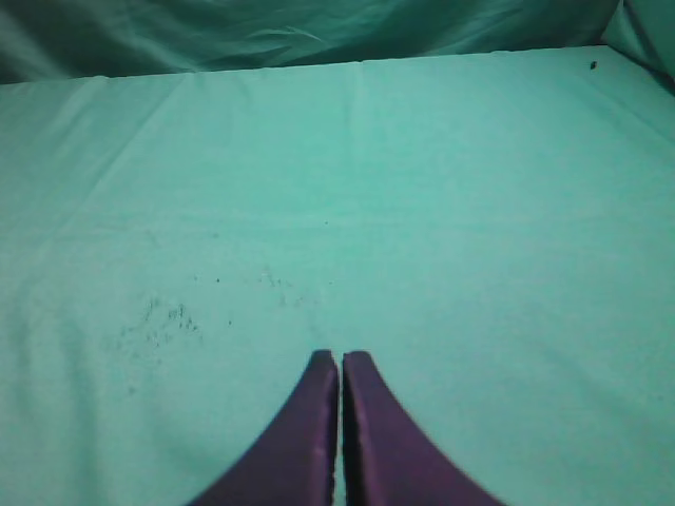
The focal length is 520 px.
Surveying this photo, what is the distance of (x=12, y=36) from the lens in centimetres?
73.7

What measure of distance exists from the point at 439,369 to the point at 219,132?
36.1cm

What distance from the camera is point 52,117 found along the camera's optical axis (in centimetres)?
61.9

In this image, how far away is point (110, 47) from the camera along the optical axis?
2.428 feet

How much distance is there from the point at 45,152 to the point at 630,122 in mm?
572

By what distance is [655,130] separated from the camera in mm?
454

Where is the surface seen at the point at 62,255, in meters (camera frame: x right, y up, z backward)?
(-0.209, -0.016, -0.394)

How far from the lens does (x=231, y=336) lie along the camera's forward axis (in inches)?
12.23

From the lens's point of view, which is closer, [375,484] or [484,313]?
[375,484]

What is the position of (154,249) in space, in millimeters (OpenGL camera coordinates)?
(-139, -11, -388)

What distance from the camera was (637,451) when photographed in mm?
232

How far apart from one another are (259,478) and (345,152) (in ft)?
1.39

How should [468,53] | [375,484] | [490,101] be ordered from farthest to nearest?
[468,53], [490,101], [375,484]

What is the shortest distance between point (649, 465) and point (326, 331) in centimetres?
16.9

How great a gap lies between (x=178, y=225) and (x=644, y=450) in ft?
1.10

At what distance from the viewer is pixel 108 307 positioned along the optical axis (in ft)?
1.12

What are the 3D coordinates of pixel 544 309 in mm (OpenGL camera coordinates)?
(119, -44, -303)

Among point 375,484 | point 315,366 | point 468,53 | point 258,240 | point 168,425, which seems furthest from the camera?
point 468,53

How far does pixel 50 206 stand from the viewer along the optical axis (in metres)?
0.46

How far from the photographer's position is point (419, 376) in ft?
0.90

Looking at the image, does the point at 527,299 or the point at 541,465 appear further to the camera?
the point at 527,299

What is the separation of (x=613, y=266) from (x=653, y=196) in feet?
0.30

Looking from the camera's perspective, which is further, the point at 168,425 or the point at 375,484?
the point at 168,425
